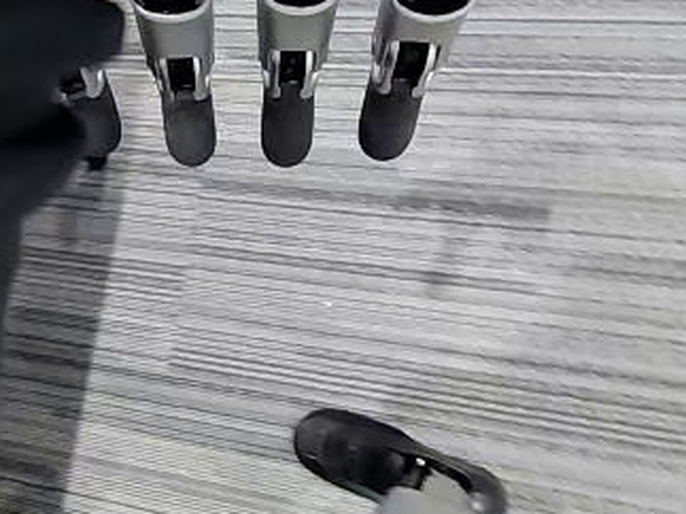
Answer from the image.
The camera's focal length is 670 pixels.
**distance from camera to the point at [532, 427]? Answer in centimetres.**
59.9

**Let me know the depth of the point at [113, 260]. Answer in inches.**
25.9

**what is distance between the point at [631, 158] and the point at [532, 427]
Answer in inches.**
9.8

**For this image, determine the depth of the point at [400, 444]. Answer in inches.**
22.9

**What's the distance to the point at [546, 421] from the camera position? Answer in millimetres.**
599

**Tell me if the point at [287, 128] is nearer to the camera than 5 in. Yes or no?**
No.

